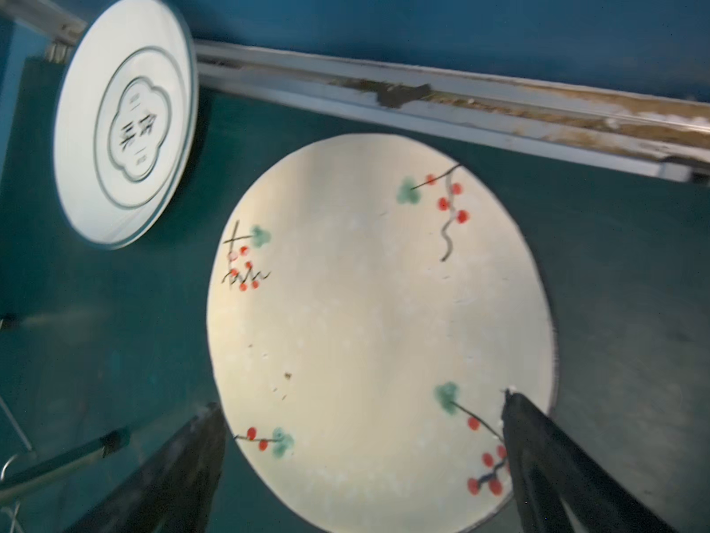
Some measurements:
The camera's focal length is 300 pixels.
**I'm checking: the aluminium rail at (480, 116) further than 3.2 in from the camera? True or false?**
True

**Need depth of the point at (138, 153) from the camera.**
Approximately 26.7 cm

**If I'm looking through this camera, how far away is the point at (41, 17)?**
Approximately 32.6 cm

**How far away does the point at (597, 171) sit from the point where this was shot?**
Approximately 13.4 cm

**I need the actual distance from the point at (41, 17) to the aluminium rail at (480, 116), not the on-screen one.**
Approximately 50.3 cm

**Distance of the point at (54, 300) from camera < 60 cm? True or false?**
True

